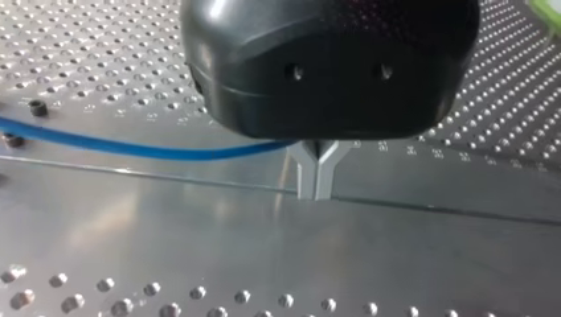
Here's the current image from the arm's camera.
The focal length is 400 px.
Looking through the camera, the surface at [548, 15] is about 0.568m away.
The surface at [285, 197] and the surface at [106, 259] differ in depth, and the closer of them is the surface at [106, 259].
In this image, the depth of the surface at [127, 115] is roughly 0.264m.
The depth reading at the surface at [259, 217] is 0.218m.
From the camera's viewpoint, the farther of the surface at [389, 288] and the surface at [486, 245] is the surface at [486, 245].
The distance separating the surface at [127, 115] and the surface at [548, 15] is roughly 0.594m.
